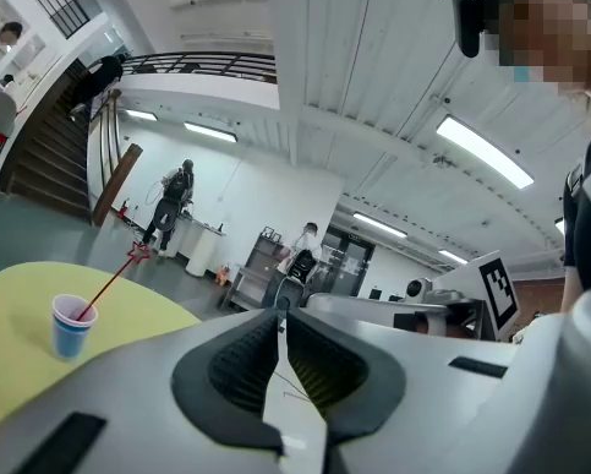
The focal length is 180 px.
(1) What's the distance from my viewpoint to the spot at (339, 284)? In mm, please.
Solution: About 4861 mm
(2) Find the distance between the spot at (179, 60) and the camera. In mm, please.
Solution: About 2341 mm
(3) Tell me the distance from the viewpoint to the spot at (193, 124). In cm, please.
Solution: About 261 cm
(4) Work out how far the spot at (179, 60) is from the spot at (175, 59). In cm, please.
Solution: About 14 cm
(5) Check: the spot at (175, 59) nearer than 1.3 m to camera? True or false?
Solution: False
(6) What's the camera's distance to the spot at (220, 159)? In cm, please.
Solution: About 313 cm
